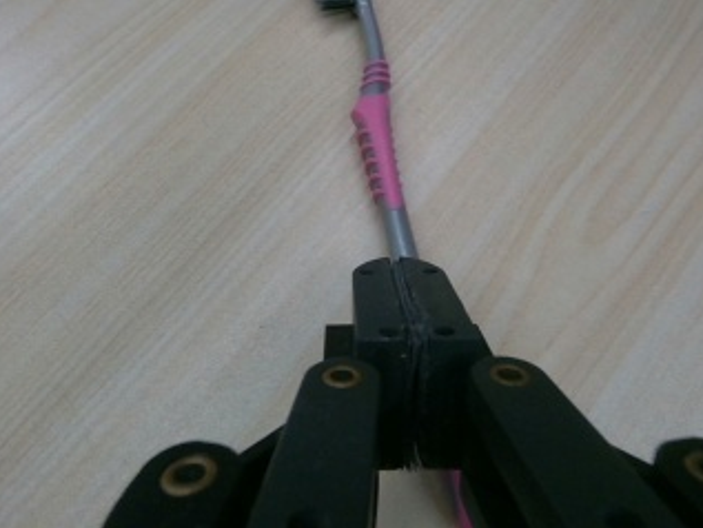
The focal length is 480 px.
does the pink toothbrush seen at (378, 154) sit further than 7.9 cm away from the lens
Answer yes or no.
yes
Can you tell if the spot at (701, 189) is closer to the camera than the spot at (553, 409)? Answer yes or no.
no
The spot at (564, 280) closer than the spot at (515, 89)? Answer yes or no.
yes
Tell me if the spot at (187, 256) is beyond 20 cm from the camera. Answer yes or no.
no
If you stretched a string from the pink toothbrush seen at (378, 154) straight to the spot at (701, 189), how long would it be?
Approximately 9.5 cm.
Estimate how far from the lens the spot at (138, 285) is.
Estimated at 13.1 cm.
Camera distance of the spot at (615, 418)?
11.7 cm, roughly.
